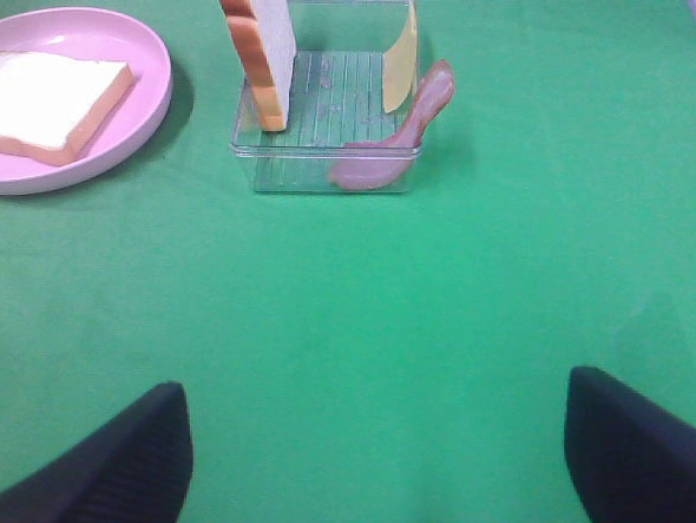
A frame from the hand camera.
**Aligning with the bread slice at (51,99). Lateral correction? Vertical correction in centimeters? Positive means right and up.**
-23.5, 2.6

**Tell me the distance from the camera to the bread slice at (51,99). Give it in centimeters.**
45.5

